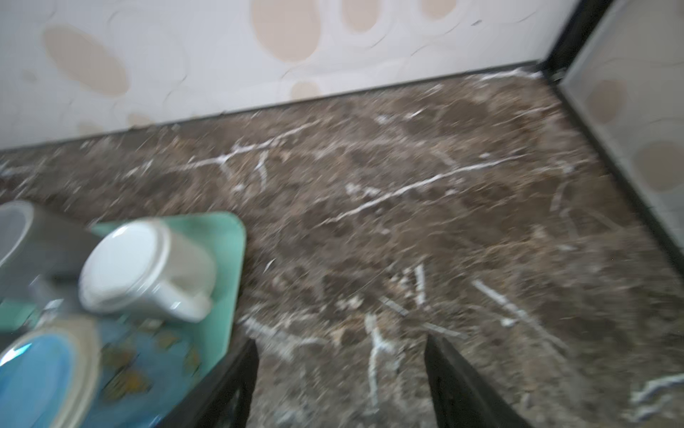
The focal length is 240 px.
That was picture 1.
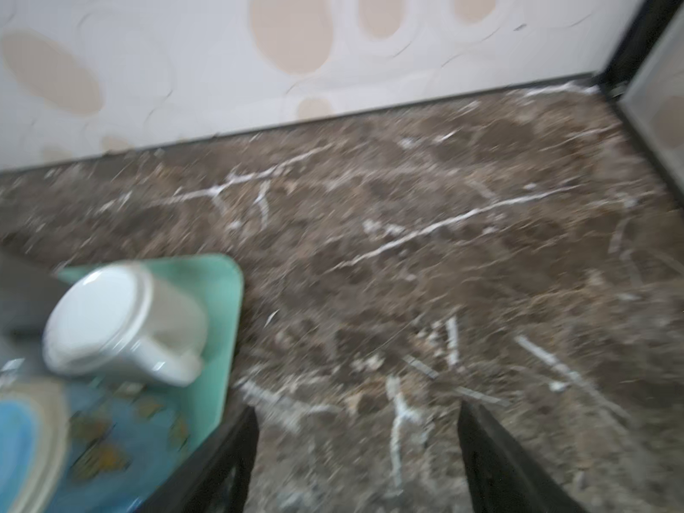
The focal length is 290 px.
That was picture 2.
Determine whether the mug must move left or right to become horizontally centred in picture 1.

right

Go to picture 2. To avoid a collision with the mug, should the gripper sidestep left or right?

right

